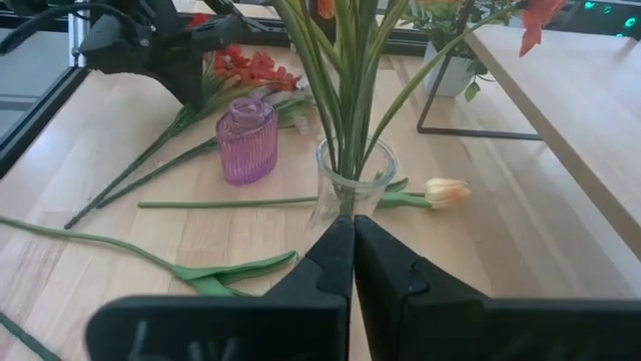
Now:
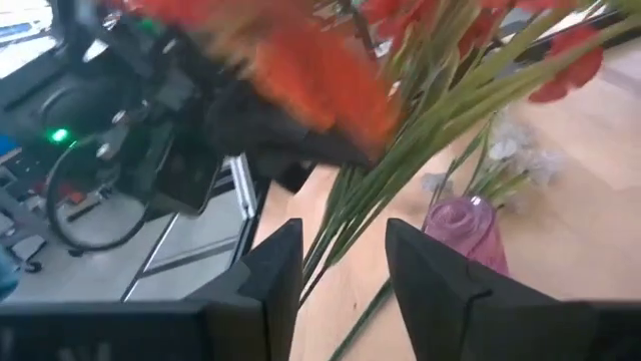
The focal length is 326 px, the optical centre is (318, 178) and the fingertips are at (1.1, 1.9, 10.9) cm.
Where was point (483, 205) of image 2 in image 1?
[271, 109]
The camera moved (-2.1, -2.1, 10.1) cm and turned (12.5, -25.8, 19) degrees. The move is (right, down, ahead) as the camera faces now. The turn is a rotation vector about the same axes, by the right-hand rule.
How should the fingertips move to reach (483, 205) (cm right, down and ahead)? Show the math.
Same point in image 1: (271, 109)
Lens distortion: small
Without the rotation = (271, 109) rotated by (-12.5, 25.8, -19) degrees = (410, 174)
Parallax in x = 410 − 483 = -73 px
Pixels from centre = 410 − 318 = 92 px
Depth = (focal length × move right − pixels from centre × move ahead) ÷ parallax = (326 × (-2.1) − 92 × 10.1) ÷ (-73) = (-684.6 − 929.2) ÷ (-73) = -1613.8 ÷ (-73) = 22.1 cm
Right of the camera = (x − centre x) × depth ÷ focal length = (483 − 318) × 22.1 ÷ 326 = 11.2 cm
Down from the camera = (y − centre y) × depth ÷ focal length = (205 − 178) × 22.1 ÷ 326 = 1.8 cm
From the fingertips = (right, down, depth) − fingertips = (11.2, 1.8, 22.1) − (1.1, 1.9, 10.9) = (10.1, -0.1, 11.2) cm
Between the fingers? no
